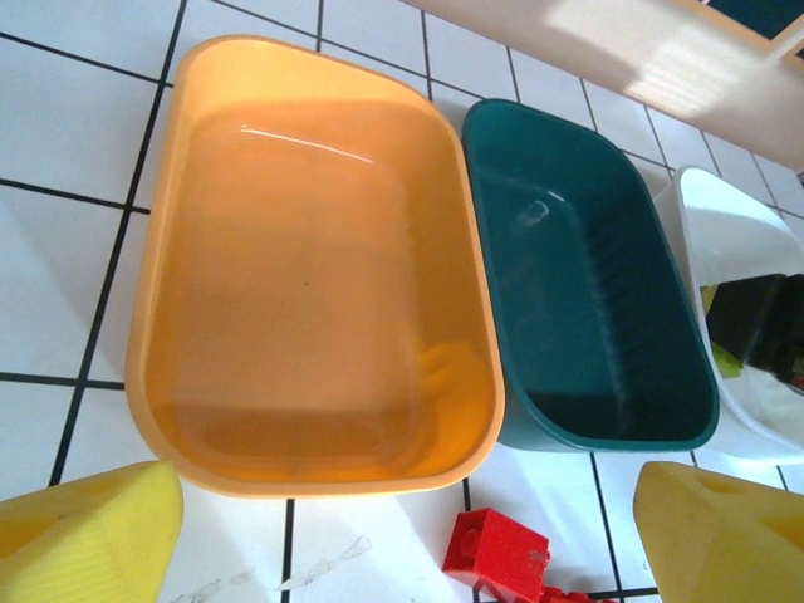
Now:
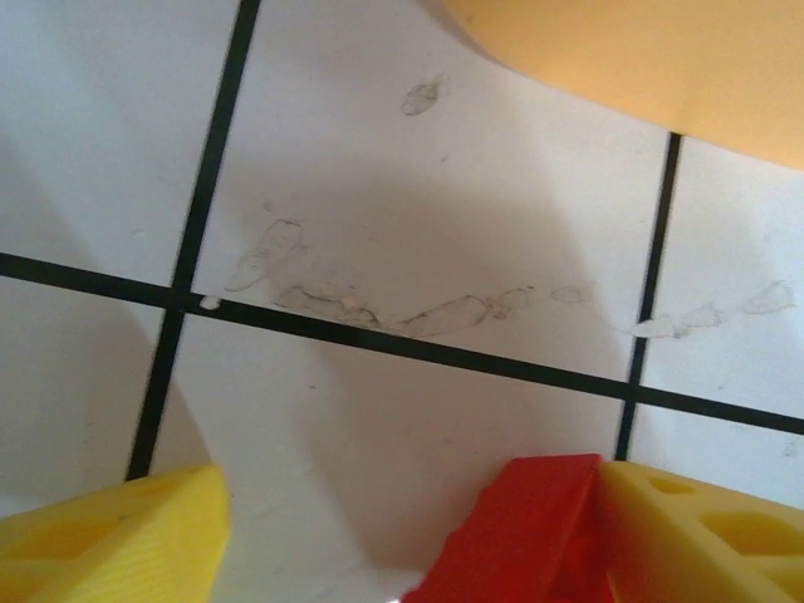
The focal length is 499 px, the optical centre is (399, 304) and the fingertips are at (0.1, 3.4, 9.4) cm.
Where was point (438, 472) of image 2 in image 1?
out of view
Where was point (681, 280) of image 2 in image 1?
[305, 551]
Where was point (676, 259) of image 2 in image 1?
[300, 538]
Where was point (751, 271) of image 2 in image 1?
[344, 535]
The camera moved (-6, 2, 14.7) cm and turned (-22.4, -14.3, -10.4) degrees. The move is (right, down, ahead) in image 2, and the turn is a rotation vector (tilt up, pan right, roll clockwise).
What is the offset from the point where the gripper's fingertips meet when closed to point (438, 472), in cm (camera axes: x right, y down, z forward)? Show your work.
Match in image 1: out of view, so can't triangulate
Depth by eye ~ 10.3 cm
Right of the camera = (x - centre x) * depth / focal length = (438 - 399) * 10.3 / 499 = 0.8 cm
Down from the camera = (y - centre y) * depth / focal length = (472 - 304) * 10.3 / 499 = 3.5 cm
Offset = (right, down, depth) - fingertips = (0.8, 3.5, 10.3) - (0.1, 3.4, 9.4) = (0.7, 0.1, 0.9) cm
Between the fingers? maybe
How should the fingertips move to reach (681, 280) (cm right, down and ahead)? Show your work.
Match in image 1: (305, 551)
Lens distortion: small
Corrected for the turn = (305, 551) rotated by (22.4, 14.3, 10.4) degrees = (413, 328)
Shift in x = 413 - 681 = -268 px
Pixels from centre = 413 - 399 = 14 px
Depth = (focal length * move right - pixels from centre * move ahead) / shift = (499 * (-6) - 14 * 14.7) / (-268) = (-2994 - 205.8) / (-268) = -3199.8 / (-268) = 11.9 cm
Right of the camera = (x - centre x) * depth / focal length = (681 - 399) * 11.9 / 499 = 6.7 cm
Down from the camera = (y - centre y) * depth / focal length = (280 - 304) * 11.9 / 499 = -0.6 cm
Offset = (right, down, depth) - fingertips = (6.7, -0.6, 11.9) - (0.1, 3.4, 9.4) = (6.6, -4.0, 2.5) cm
Between the fingers? no
